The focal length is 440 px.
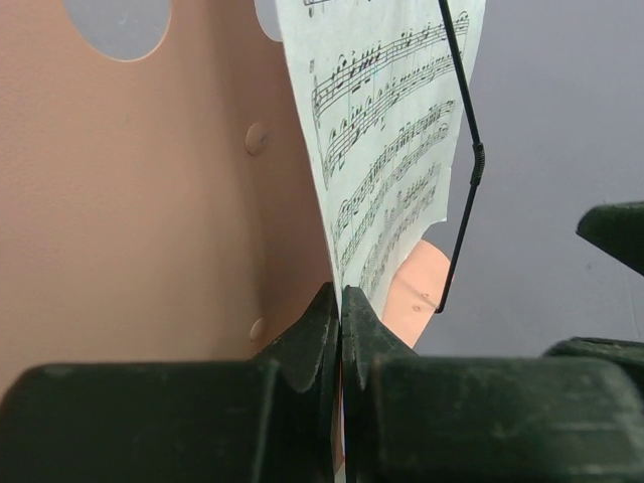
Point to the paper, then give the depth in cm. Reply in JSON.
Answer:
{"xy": [377, 131], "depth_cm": 15.0}

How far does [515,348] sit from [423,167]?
0.54 metres

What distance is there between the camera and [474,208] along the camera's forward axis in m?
0.69

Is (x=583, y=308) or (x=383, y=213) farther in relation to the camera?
(x=583, y=308)

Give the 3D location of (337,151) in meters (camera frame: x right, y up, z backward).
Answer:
(0.005, 0.026, -0.123)

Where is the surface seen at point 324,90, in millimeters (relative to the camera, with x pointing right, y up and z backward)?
(1, 38, -109)

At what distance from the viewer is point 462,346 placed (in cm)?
74.6

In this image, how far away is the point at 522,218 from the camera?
619 millimetres

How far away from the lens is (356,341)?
94mm

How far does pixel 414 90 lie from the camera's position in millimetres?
175

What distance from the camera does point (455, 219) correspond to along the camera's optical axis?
71.5cm

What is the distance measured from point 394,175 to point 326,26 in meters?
0.09

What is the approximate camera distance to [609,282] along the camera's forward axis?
53.3cm

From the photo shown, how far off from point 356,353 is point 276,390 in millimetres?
51

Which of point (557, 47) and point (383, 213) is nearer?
point (383, 213)

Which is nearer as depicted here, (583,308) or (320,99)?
(320,99)

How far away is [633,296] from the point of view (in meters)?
0.51
